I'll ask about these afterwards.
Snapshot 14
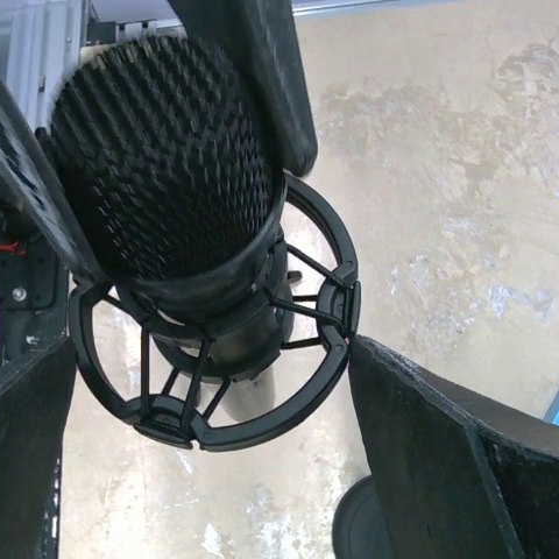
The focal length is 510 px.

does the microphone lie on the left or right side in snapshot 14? left
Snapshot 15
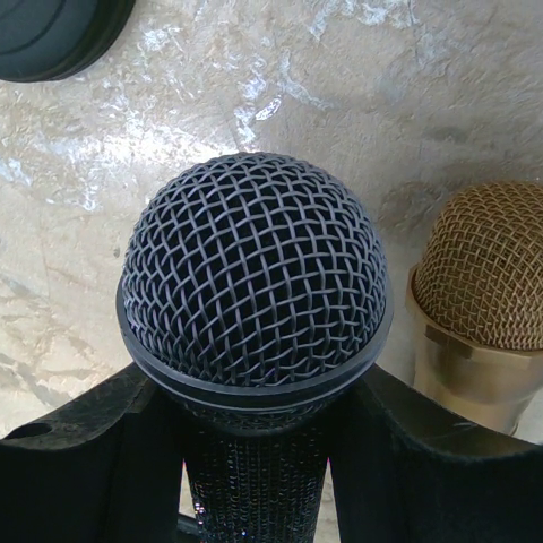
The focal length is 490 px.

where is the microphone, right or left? right
